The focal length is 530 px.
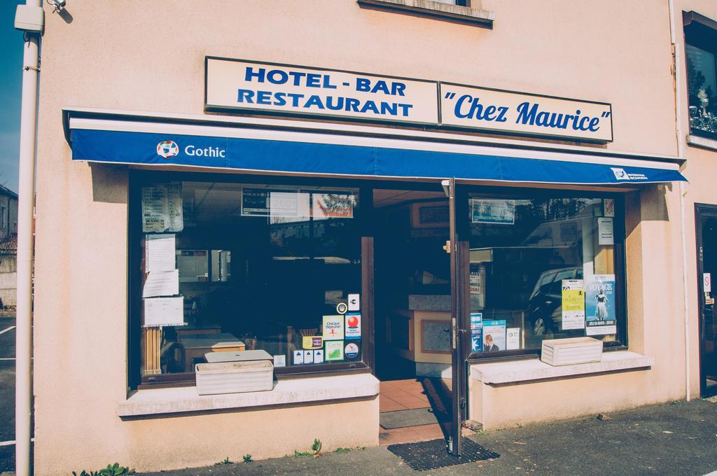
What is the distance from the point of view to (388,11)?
231 inches

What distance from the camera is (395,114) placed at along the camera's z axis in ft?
18.8

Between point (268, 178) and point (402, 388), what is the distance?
12.8 ft

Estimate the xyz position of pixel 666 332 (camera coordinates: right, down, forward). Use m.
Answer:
(4.18, 1.28, 7.16)

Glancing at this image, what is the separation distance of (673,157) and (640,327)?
2301 mm

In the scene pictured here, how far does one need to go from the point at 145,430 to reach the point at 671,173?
22.0 ft

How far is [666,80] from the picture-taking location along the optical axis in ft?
24.4

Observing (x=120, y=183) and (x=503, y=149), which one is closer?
(x=120, y=183)

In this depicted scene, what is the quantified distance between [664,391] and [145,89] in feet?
24.2

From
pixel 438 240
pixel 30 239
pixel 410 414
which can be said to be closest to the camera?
pixel 30 239

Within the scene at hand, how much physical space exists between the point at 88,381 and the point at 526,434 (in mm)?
4541

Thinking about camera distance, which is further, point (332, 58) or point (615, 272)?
point (615, 272)

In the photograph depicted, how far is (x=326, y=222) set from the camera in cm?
576

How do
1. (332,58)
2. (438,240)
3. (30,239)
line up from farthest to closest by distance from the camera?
(438,240) > (332,58) > (30,239)

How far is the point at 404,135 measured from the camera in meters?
5.66

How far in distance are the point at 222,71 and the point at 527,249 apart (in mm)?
4331

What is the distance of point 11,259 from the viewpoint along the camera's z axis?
1836 cm

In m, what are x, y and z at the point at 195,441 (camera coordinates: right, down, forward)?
(-1.50, 1.87, 4.86)

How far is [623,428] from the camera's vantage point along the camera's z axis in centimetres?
618

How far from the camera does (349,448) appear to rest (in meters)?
5.37

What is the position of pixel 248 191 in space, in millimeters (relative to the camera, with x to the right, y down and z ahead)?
(-1136, -483, 5484)

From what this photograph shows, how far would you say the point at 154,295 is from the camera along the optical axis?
510 centimetres

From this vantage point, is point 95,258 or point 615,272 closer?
point 95,258
